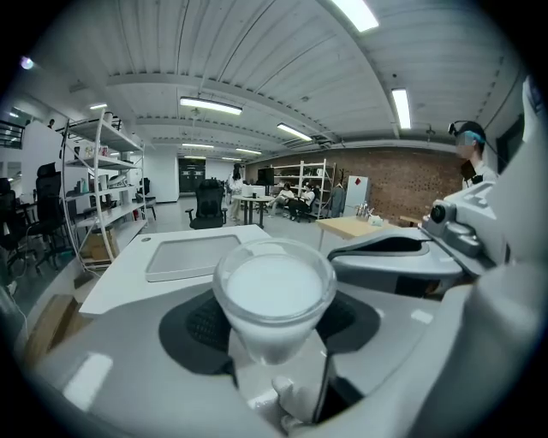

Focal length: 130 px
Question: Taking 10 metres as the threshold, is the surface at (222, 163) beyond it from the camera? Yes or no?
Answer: No.

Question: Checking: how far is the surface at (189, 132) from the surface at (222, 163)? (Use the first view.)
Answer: 1.85 metres.

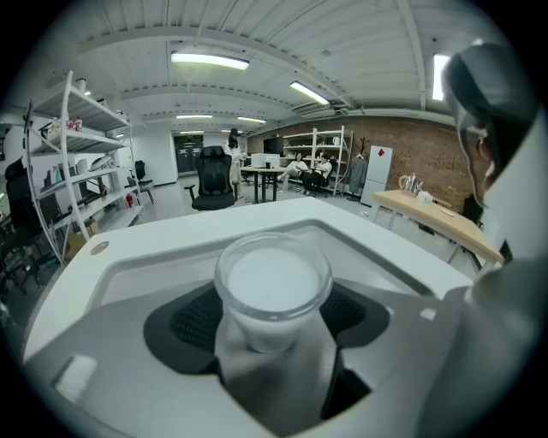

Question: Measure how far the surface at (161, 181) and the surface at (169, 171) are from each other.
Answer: 0.44 metres.

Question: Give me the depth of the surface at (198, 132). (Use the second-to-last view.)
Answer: 2.95 metres.

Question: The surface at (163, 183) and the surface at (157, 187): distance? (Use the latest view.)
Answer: 0.30 metres.

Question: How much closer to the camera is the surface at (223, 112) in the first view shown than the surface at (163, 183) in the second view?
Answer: 1.44 metres.

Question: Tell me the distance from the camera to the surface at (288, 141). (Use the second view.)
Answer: 3.76 metres.

